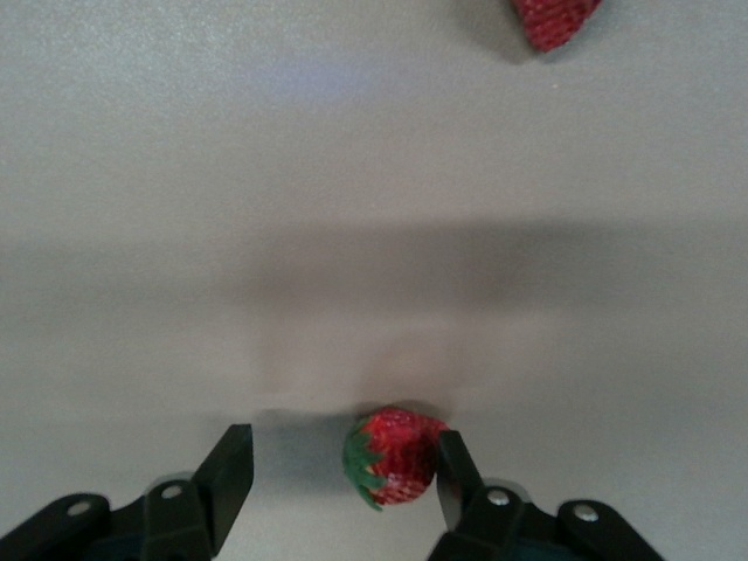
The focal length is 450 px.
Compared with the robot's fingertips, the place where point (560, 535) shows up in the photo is lower.
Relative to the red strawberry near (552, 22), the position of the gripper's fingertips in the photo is lower.
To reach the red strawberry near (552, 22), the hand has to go right.
